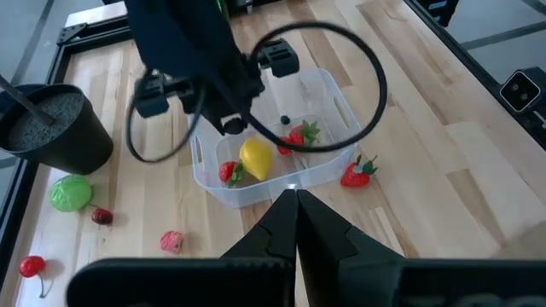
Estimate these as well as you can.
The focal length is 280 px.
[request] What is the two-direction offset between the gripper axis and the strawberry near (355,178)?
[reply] Right by 8.9 centimeters; down by 8.8 centimeters
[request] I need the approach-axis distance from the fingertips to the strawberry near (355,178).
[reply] 21.8 centimeters
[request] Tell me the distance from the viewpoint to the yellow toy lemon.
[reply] 36.0 centimeters
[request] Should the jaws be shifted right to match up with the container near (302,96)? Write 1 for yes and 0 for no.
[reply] 1
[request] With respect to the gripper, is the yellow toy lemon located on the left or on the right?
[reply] Left
